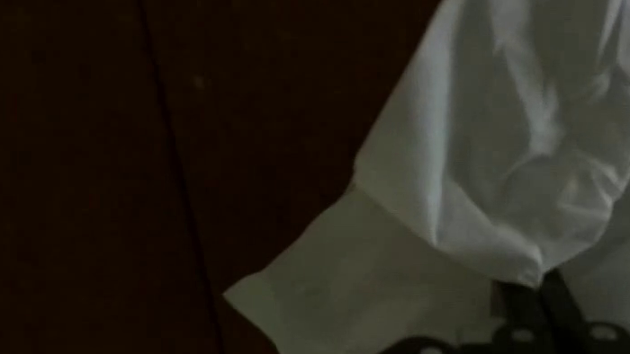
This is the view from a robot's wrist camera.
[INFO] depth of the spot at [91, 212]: 22.7 centimetres
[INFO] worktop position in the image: [28, 207]
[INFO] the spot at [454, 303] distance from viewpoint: 15.3 centimetres
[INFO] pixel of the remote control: not in view
